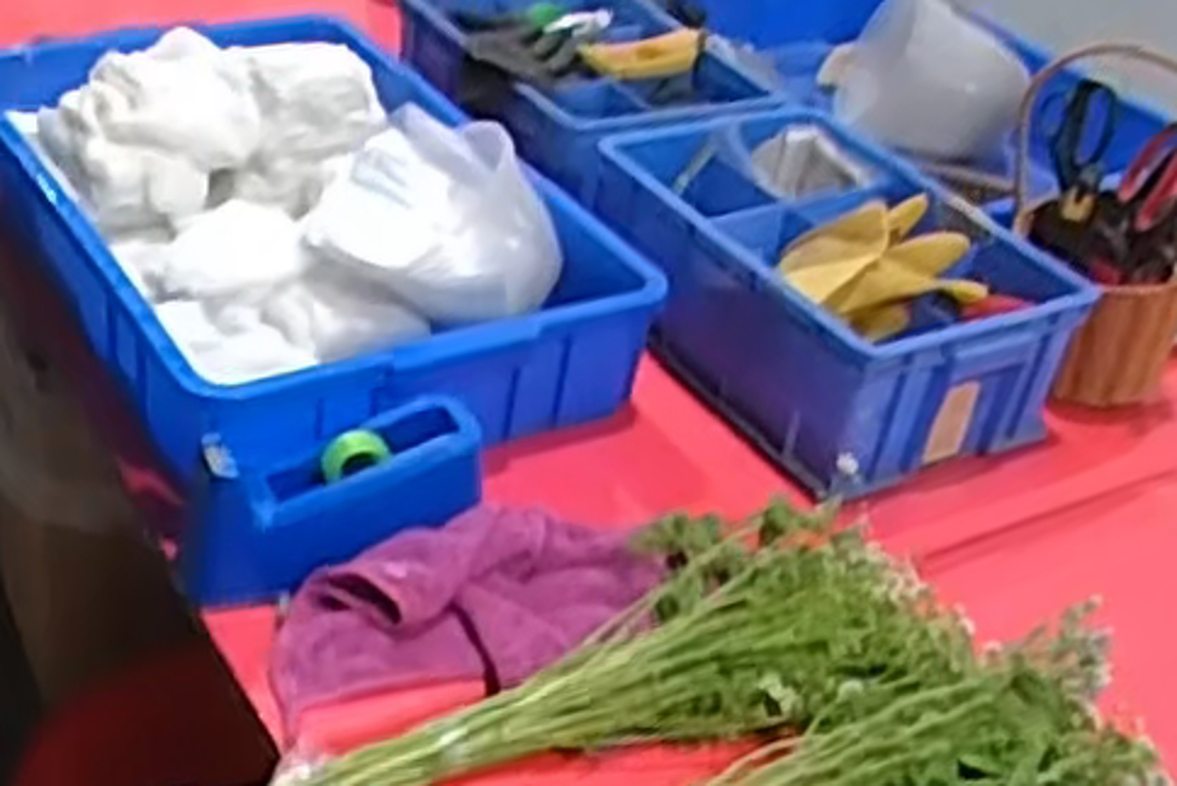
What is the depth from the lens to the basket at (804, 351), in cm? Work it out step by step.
Edges: (599, 143), (1045, 437)
Real span parallel to the image plane ≈ 44.6 cm
Span in pixels = √((1045 − 599)² + (437 − 143)²) = 534 px
Focal length ≈ 1620 px
Distance = focal length × real span ÷ span in pixels = 1620 × 44.6 ÷ 534 = 135.3 cm
